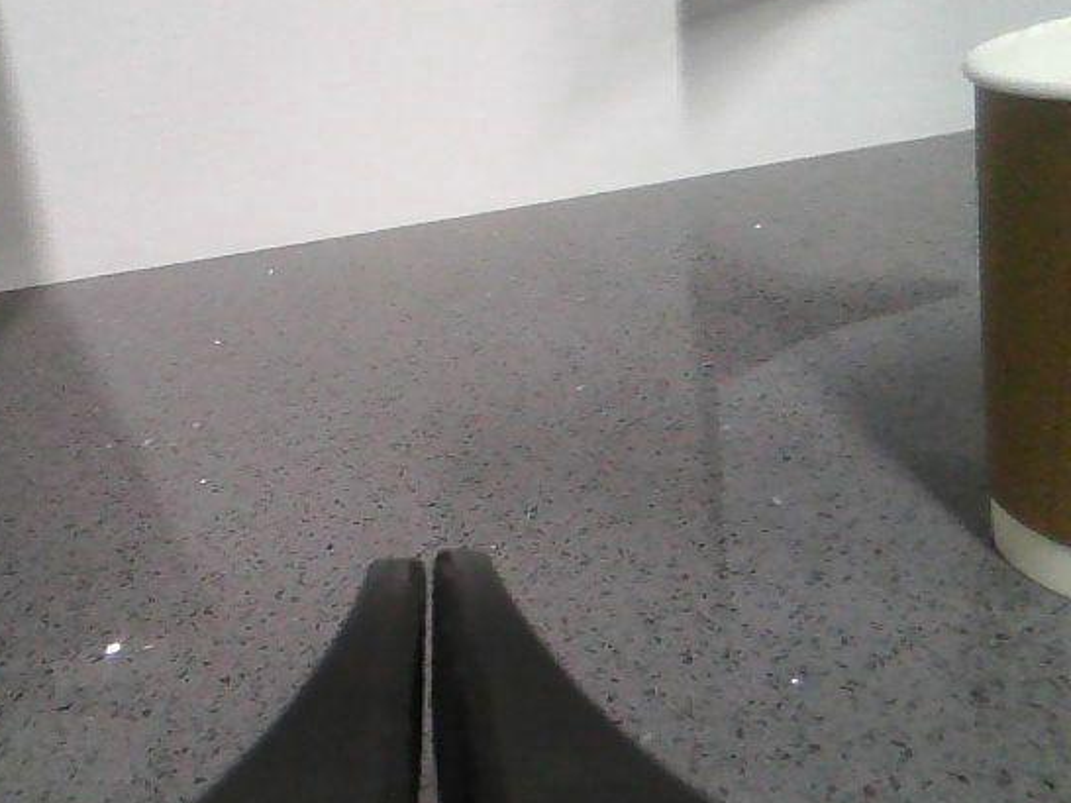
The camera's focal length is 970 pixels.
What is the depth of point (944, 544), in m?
0.27
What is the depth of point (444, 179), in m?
0.64
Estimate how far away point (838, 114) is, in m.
0.62
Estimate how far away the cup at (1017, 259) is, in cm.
24.4
